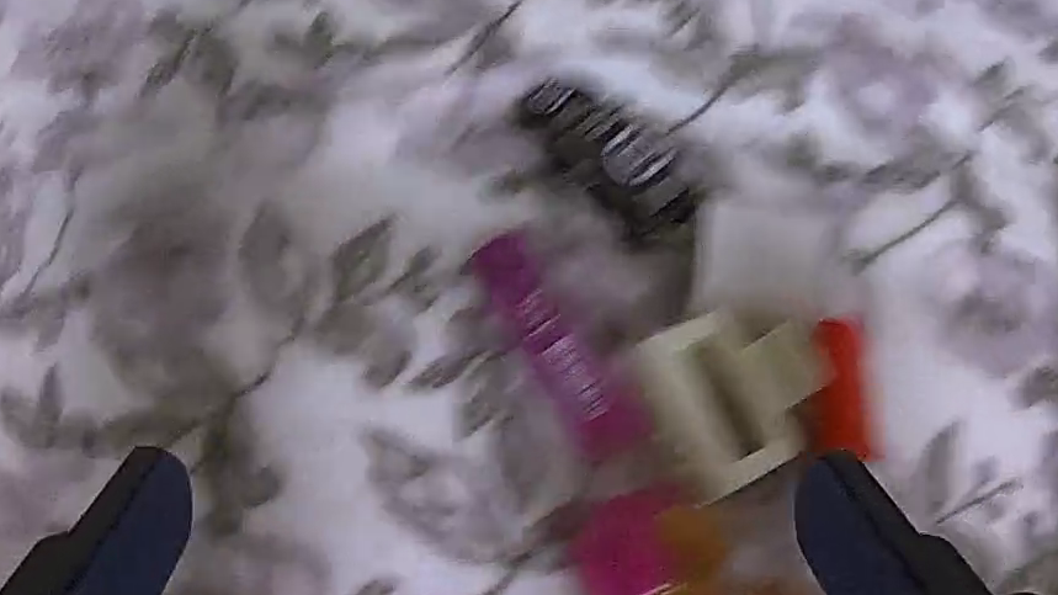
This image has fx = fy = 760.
Prompt: How about the black toy car, does it exceed 50 mm across?
Response: no

Prompt: From where this photo was taken, how far away is the black toy car?
Response: I'd say 244 mm.

